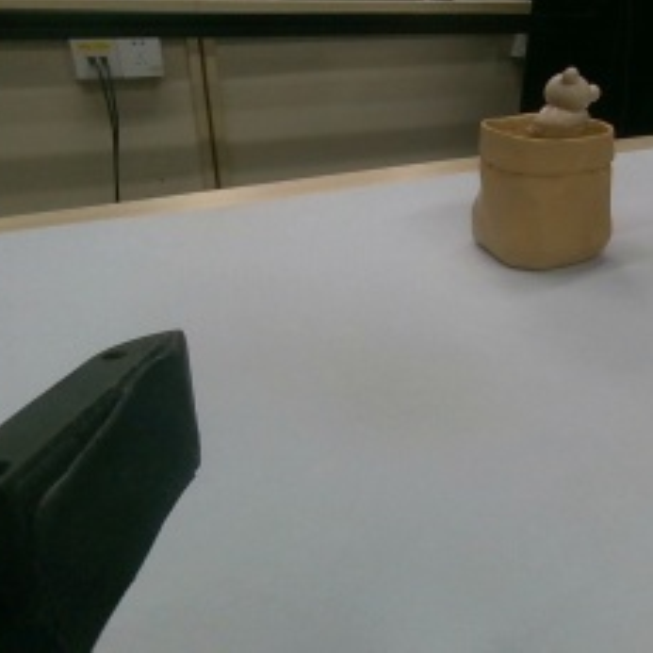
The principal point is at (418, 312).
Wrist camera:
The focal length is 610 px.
**Question:** Identify the wall socket and give its position relative to the camera as x, y, z in mm, using the axes x forward, y right, z down.
**Answer:** (1284, -608, -552)

**Question:** What are the camera-frame x, y, z coordinates of the tan cup, in mm? The axes are x forward, y right, z down.
**Answer:** (337, 66, -55)

